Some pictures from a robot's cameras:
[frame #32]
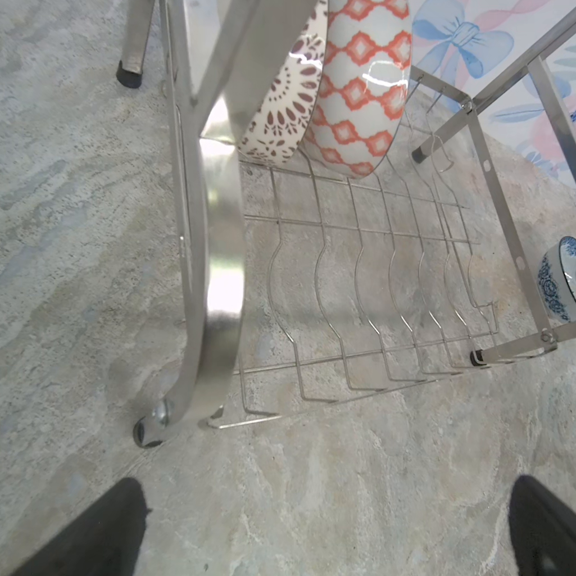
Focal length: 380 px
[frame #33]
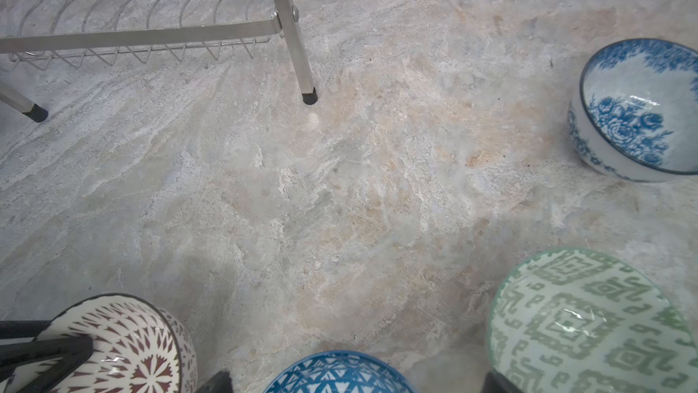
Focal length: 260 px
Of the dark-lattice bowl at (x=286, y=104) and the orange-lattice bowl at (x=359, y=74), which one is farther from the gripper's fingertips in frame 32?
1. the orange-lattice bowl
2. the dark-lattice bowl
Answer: 1. the orange-lattice bowl
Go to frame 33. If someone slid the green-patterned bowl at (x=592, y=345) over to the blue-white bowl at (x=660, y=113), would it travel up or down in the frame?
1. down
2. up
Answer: 2. up
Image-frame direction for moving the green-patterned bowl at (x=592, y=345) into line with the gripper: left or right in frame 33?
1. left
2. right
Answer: 1. left
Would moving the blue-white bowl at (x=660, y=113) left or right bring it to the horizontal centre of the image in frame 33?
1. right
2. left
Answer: 2. left
